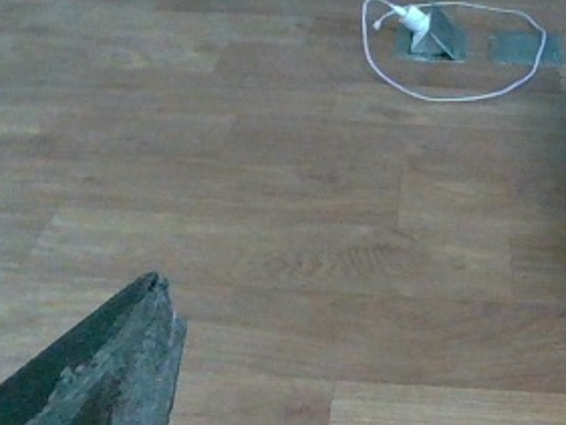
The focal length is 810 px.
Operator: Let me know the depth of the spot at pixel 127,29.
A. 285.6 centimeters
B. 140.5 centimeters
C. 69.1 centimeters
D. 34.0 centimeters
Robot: B. 140.5 centimeters
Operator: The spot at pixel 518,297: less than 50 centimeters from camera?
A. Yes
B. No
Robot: B. No
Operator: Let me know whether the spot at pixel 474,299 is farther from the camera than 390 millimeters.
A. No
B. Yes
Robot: B. Yes
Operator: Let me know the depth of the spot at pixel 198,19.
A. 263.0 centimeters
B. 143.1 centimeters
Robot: B. 143.1 centimeters
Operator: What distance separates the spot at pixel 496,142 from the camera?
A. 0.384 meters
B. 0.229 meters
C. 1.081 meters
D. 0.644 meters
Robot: C. 1.081 meters
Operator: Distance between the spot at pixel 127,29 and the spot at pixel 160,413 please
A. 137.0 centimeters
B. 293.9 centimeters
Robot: A. 137.0 centimeters
